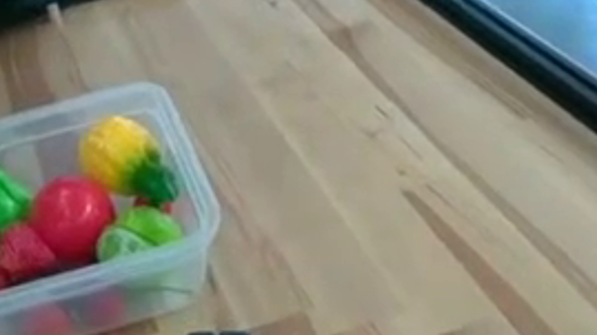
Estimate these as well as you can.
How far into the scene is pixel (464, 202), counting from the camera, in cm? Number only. 47.7
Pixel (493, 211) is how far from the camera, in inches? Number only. 18.5
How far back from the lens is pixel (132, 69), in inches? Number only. 24.3
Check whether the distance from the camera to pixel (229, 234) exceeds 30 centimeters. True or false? true
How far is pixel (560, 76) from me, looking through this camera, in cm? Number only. 55.4
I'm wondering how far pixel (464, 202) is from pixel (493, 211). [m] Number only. 0.018
